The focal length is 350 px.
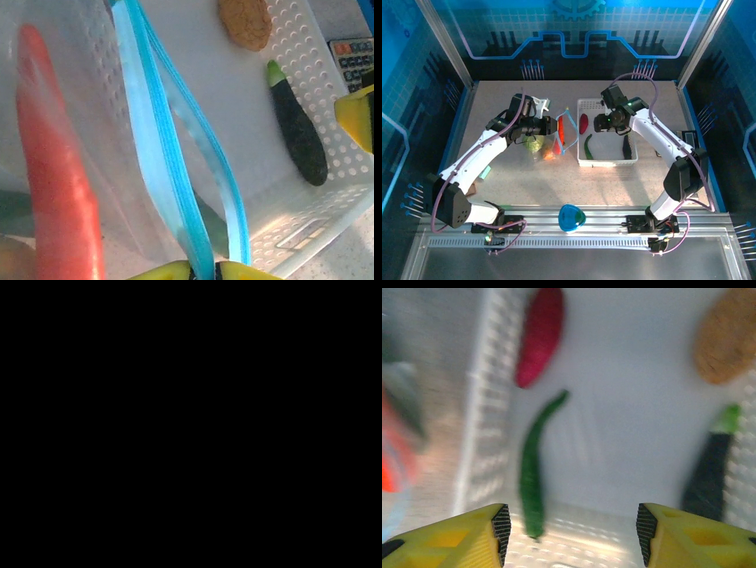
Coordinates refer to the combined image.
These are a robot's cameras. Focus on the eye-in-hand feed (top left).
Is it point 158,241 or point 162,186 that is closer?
point 162,186

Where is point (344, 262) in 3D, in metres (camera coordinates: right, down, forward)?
(0.204, 0.158, 0.433)

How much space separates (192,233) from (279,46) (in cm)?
39.4

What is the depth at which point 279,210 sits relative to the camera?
1.309ft

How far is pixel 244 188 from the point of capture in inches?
15.02

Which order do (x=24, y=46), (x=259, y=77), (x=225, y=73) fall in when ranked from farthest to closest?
(x=259, y=77) → (x=225, y=73) → (x=24, y=46)

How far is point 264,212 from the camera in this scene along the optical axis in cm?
38.7

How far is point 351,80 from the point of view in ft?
1.709

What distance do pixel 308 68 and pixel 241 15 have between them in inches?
4.04

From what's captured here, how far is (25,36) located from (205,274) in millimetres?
292

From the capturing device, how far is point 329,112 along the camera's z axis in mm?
409

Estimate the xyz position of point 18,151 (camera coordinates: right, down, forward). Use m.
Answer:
(-0.134, 0.010, 0.281)

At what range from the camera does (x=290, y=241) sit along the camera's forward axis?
0.323 m

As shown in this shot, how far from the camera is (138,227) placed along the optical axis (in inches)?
12.30

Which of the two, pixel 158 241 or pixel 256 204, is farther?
pixel 256 204

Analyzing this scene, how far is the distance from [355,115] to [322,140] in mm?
240

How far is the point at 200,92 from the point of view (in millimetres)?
385
